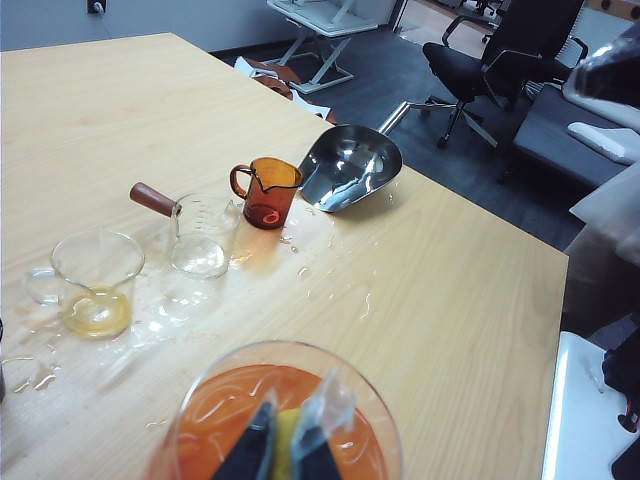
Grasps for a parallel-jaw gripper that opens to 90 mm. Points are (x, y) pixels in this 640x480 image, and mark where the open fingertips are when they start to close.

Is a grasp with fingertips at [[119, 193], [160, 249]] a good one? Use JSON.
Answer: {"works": false, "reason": "slips"}

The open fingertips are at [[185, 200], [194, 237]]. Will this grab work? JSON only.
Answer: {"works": true}

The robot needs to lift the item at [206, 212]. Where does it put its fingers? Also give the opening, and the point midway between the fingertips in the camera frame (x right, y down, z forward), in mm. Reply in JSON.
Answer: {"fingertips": [[120, 197], [212, 222]], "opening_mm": 88, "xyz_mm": [-158, -30, 446]}

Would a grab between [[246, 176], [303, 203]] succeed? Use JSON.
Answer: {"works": true}

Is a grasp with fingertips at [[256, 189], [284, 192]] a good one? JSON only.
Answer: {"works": false, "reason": "too_narrow"}

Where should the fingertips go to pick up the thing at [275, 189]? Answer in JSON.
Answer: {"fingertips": [[236, 183], [304, 203]]}

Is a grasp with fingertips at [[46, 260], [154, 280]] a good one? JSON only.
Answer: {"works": true}

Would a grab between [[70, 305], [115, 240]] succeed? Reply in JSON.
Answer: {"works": true}

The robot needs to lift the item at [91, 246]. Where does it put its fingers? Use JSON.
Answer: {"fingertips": [[37, 272], [157, 269]]}

